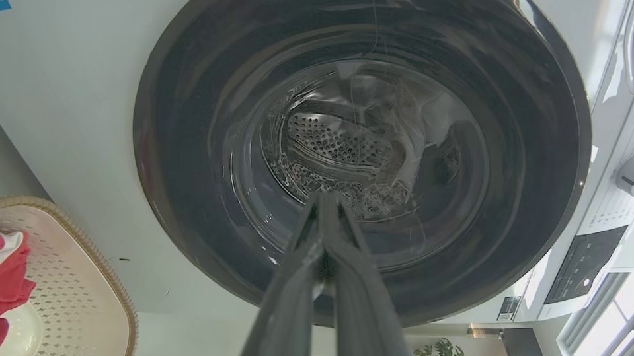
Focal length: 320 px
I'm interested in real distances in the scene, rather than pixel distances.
The vector from the spot at pixel x=483, y=302 to the spot at pixel x=330, y=106 has a length of 327 millimetres.
A string stretched from the spot at pixel x=162, y=170 to the spot at pixel x=62, y=121 would measure 137 millimetres.
The spot at pixel x=556, y=302 and the spot at pixel x=453, y=61 sit about 466 millimetres from each other.
Measured from the camera, the closer of the spot at pixel x=62, y=121 and the spot at pixel x=556, y=302 is the spot at pixel x=62, y=121.
The estimated depth of the spot at pixel x=453, y=61 from the camera is 282 millimetres.
Looking through the camera, the spot at pixel x=628, y=179 is about 358 millimetres away.
The z-distance from the camera to the spot at pixel x=162, y=170 is 362 millimetres.
From the viewpoint of this photo, the spot at pixel x=483, y=302 is 416 millimetres away.
